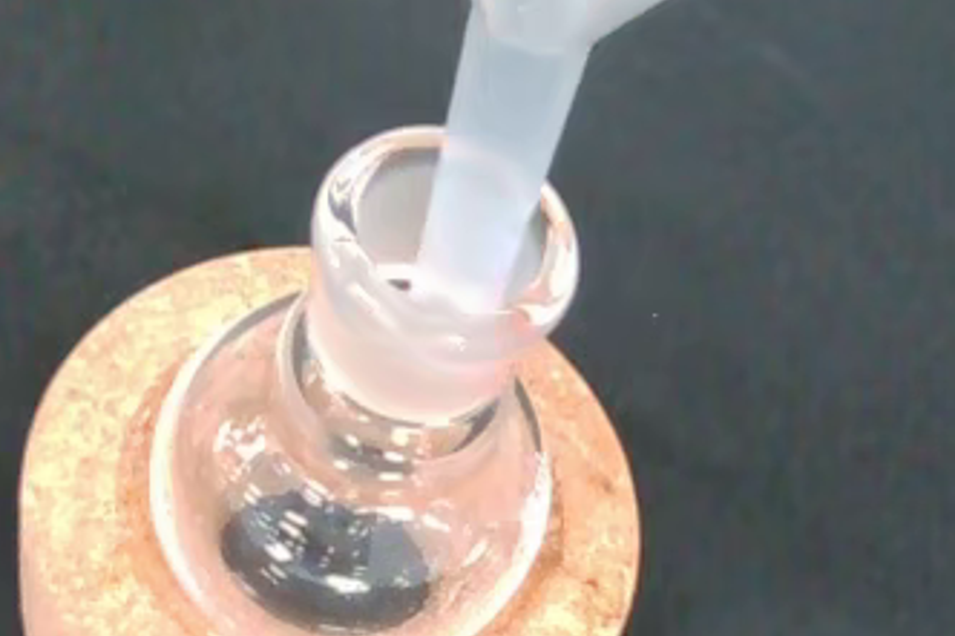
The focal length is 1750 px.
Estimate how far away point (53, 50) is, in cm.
27.7
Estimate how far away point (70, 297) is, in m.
0.26
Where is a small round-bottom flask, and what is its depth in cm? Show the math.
Pixel: (349, 470)
Opposite edges: (225, 329), (551, 501)
Size in pixels = sqrt((551 - 225)^2 + (501 - 329)^2) = 369 px
True size: about 4.6 cm
Distance = focal length * true size / size in pixels = 1750 * 4.6 / 369 = 21.8 cm
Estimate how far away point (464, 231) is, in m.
0.18
